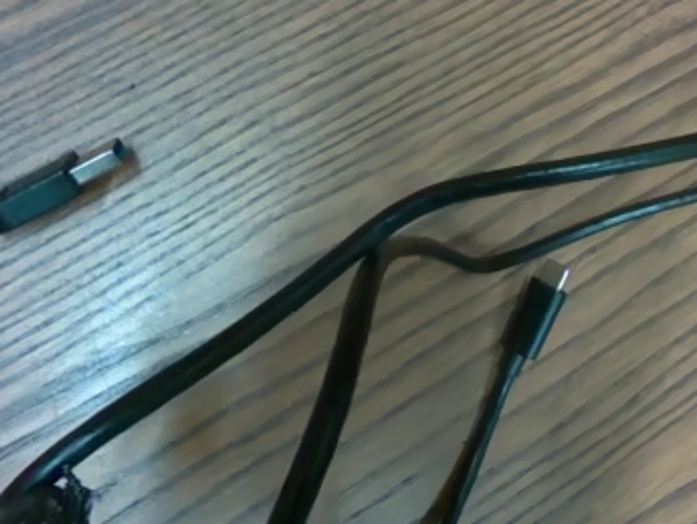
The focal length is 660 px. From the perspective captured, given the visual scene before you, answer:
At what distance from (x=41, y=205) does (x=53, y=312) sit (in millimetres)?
29

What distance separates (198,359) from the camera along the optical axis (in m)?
0.19

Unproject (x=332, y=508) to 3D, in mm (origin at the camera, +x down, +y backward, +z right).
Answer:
(72, -190, -4)

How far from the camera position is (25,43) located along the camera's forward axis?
185mm

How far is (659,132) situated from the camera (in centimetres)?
20.3

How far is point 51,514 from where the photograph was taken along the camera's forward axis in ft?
0.29

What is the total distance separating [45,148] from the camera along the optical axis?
18.5cm

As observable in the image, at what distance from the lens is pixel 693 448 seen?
0.666ft

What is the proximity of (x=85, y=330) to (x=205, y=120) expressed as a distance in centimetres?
6.6

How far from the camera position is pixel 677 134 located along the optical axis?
8.03 inches

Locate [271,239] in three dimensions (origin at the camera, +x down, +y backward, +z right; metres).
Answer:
(-0.006, -0.190, -0.021)

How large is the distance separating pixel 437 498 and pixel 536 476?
0.03 m

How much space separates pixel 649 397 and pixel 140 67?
182 mm

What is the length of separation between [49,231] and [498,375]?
0.436 ft

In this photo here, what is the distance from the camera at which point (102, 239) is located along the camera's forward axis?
186 mm

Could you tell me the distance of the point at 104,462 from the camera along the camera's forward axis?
0.18 m

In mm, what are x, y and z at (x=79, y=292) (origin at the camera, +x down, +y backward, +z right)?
(8, -185, -72)

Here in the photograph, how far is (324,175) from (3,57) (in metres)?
0.09
